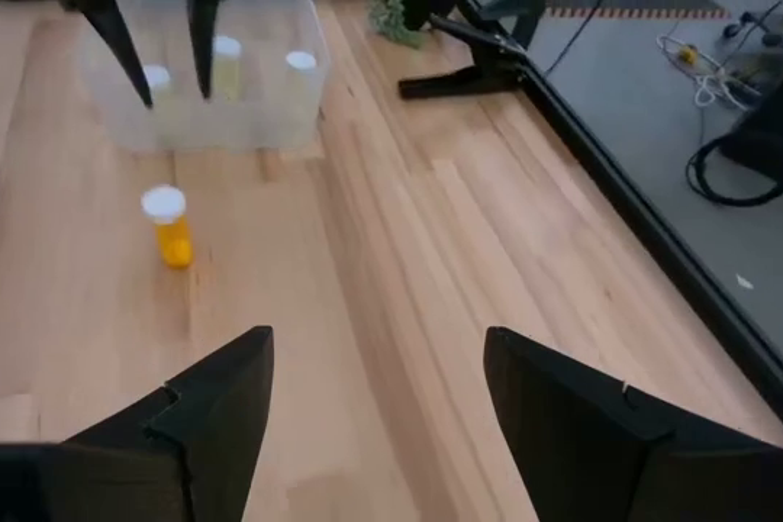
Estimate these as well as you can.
(1) How far off is the round white cap at <300, 60> from the hand's fingertips?
(A) 600 mm (B) 360 mm
Solution: B
(2) Along the approach direction, how far is the bottle at <164, 200> past the fingertips?
(A) 53 mm (B) 203 mm (C) 104 mm
Solution: B
(3) How much lateral travel brings the tool tip in line with the bottle at <164, 200>?
(A) left by 125 mm (B) right by 125 mm
Solution: A
